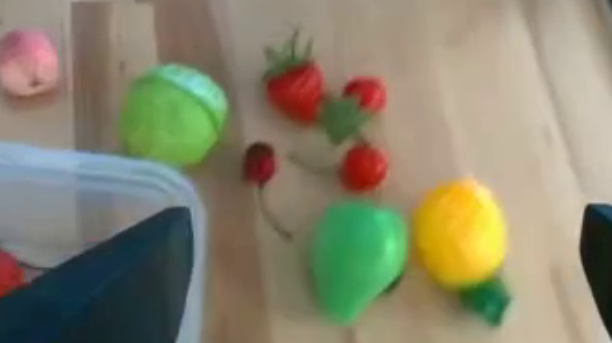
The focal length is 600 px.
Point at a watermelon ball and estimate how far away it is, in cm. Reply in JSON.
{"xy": [176, 102], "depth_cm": 29.2}
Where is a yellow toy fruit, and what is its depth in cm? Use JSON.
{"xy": [459, 225], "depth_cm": 31.8}
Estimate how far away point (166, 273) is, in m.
0.094
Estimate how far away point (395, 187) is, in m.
0.359
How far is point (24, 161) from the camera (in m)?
0.236
